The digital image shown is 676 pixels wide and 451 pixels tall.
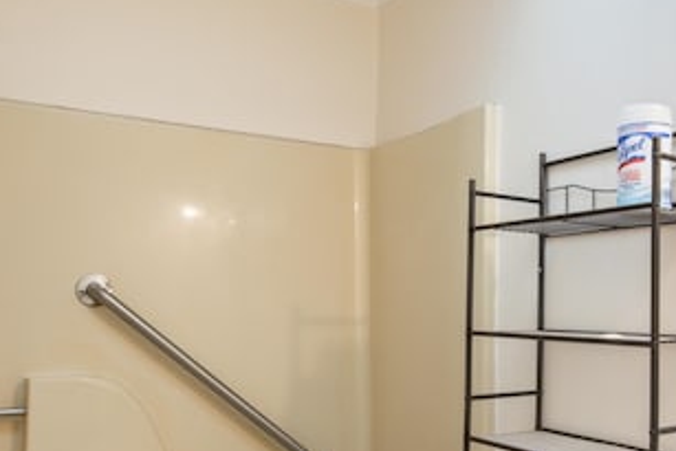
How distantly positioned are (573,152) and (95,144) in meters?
1.36

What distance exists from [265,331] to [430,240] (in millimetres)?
633

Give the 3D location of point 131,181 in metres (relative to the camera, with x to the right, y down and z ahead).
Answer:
(-0.58, -0.11, 2.21)

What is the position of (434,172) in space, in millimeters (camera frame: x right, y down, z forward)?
(296, -155, 2084)

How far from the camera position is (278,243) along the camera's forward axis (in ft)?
7.74

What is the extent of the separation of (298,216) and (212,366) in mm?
563

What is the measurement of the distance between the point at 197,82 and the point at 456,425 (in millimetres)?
1311

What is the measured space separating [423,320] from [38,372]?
1.07m

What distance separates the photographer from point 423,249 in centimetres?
211

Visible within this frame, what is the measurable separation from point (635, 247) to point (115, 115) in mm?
1533

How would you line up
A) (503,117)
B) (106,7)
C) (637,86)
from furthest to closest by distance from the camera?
(106,7) > (503,117) > (637,86)

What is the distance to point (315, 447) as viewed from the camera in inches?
90.0

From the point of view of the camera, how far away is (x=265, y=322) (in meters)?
2.31

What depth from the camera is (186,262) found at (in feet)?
7.35

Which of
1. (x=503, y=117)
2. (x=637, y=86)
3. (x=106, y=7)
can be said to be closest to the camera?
(x=637, y=86)

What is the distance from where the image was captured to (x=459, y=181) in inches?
76.9

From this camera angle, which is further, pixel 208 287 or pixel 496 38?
pixel 208 287

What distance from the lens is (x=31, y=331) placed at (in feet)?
6.76

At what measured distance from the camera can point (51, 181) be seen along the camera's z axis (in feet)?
6.99

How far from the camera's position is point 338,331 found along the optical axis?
240 cm

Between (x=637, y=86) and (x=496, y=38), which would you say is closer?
(x=637, y=86)

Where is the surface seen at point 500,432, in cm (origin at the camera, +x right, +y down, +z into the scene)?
(41, 53, 168)
